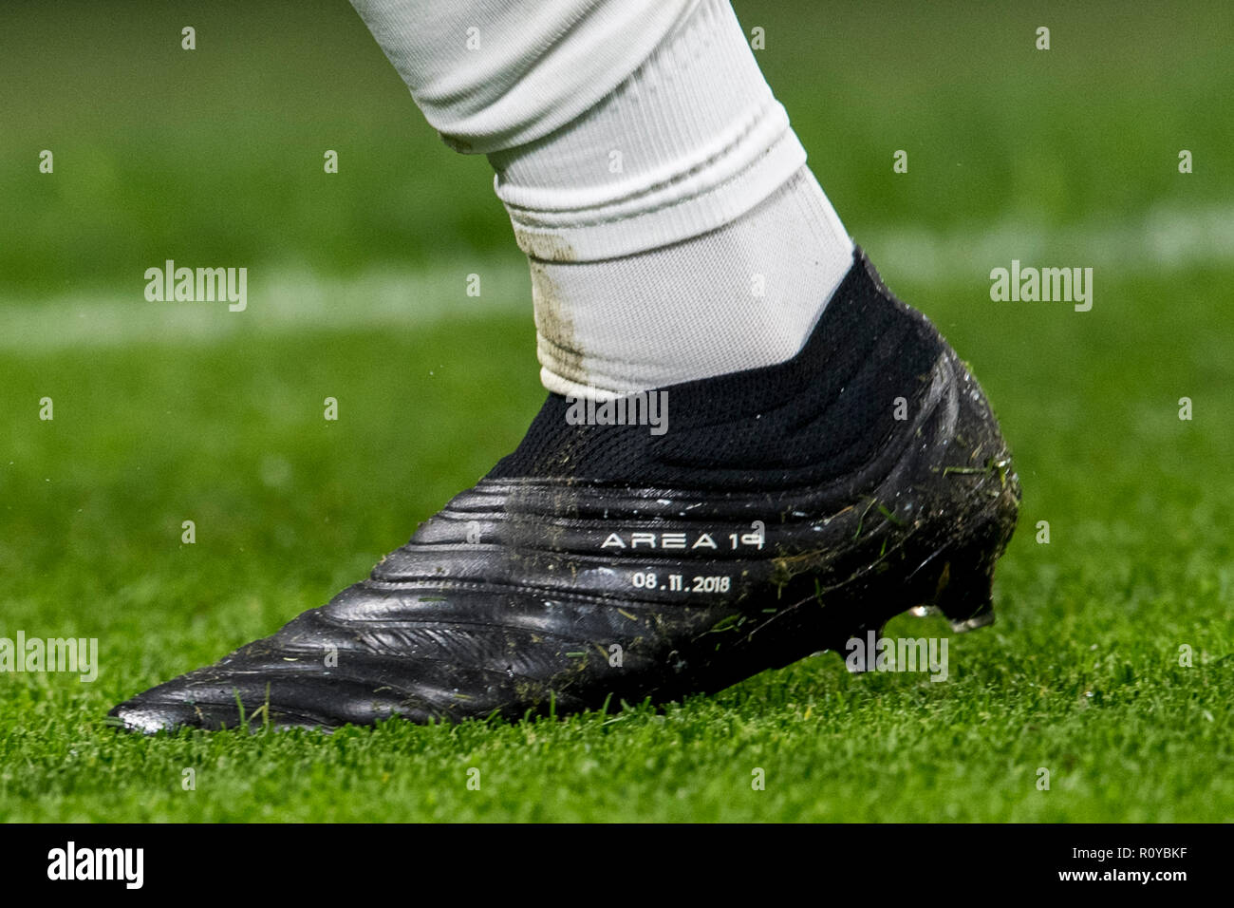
Judging by the image, how wide do you think the black football boot is, in metres?
Answer:
0.092 m
How far does the black football boot extend at its longest, in metres?
Answer:
0.280 m
The black football boot — depth, in metres?
Answer:
0.730 m
